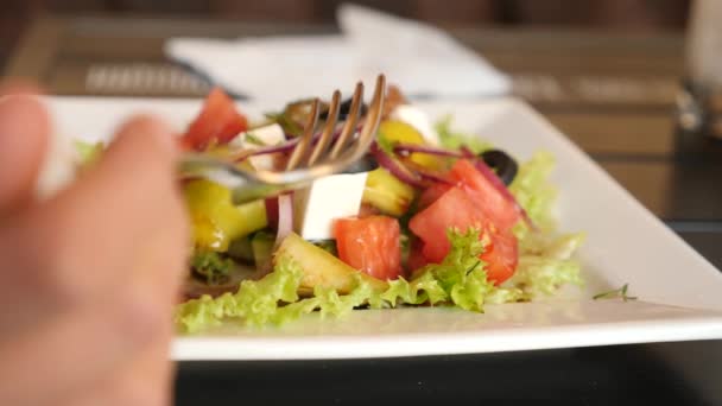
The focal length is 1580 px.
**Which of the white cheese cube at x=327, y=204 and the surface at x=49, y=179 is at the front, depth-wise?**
the surface at x=49, y=179

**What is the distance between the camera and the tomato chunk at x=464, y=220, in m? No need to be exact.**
0.64 meters

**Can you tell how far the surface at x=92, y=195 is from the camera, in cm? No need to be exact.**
39 centimeters

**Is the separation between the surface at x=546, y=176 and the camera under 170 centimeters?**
yes

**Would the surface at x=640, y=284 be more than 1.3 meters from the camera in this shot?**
no

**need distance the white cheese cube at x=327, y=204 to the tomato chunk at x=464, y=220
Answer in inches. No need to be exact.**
2 inches

